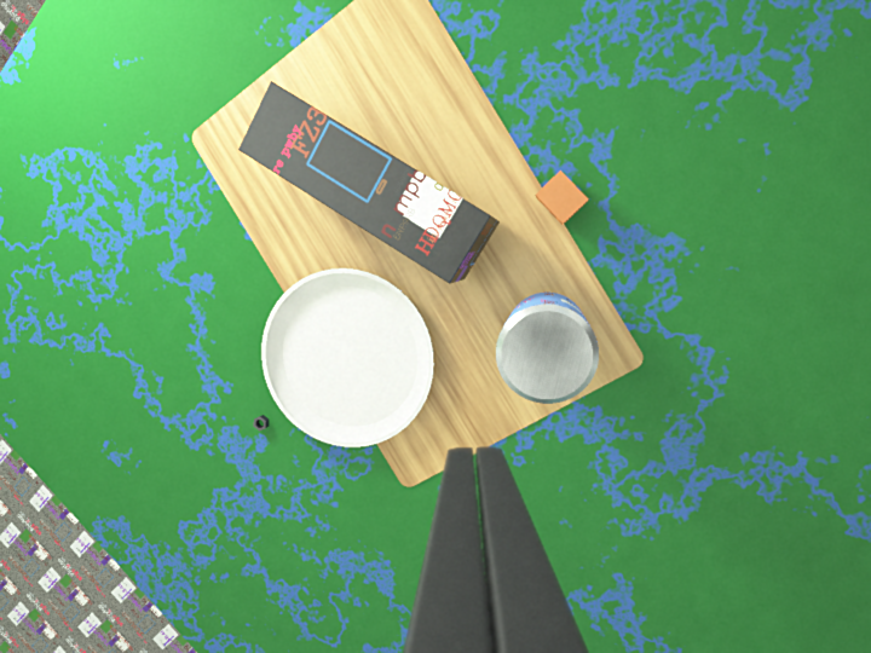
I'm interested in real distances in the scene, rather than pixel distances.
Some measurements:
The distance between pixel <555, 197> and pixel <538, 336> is 0.138 meters.
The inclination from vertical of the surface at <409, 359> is 90 deg.
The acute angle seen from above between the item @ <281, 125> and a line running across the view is 31 deg.
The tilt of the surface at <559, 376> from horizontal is 0 deg.
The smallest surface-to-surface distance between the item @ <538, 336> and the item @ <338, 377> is 0.067 meters.
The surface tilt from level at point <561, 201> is 0 deg.
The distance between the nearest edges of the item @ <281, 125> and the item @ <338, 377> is 0.036 meters.
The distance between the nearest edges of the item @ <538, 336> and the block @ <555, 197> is 0.057 meters.
